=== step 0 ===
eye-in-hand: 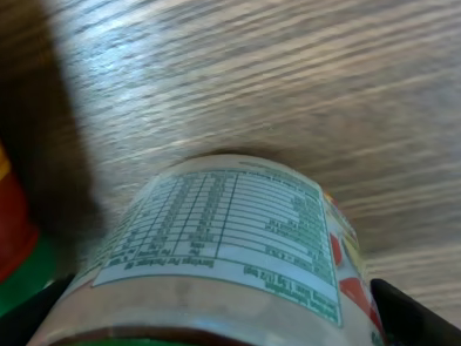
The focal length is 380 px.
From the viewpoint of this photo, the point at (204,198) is 8.2 cm away.
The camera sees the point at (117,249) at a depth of 7.5 cm.
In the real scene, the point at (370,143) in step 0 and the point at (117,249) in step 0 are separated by 6.5 cm, point to point.
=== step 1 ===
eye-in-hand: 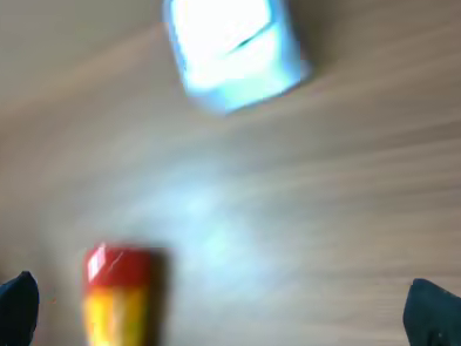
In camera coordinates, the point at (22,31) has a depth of 49.5 cm.
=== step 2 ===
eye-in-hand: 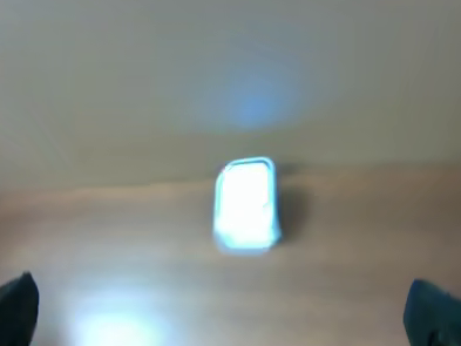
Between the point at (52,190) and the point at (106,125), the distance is 32.3 cm.
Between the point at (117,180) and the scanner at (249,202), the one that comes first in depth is the scanner at (249,202).
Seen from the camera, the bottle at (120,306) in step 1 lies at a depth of 38.4 cm.
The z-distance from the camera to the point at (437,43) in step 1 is 31.0 cm.
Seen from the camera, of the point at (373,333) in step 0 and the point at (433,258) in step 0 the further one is the point at (433,258) in step 0.
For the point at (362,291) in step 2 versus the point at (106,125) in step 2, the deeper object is the point at (106,125) in step 2.
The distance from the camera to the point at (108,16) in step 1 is 47.8 cm.
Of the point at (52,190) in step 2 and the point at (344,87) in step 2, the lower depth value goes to the point at (344,87) in step 2.
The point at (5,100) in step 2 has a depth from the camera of 68.3 cm.
